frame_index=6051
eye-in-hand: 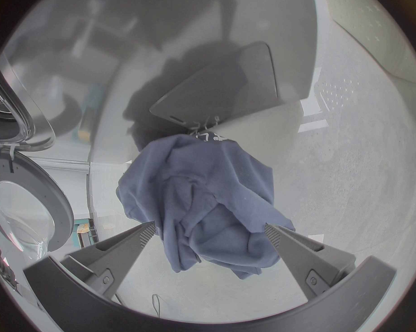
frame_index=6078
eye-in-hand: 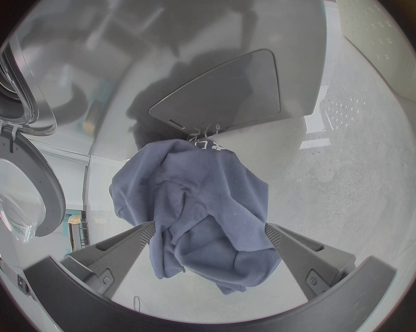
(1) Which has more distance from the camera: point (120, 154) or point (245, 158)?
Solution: point (120, 154)
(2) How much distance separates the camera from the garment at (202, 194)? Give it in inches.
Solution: 5.5
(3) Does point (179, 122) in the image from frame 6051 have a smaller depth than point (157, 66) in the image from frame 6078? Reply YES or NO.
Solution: NO
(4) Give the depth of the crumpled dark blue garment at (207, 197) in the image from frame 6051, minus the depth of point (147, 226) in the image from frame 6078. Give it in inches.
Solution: 3.0
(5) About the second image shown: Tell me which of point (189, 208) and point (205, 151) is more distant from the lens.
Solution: point (189, 208)
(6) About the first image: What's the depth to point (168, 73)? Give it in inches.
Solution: 2.9
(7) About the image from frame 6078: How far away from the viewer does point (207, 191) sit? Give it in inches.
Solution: 5.4
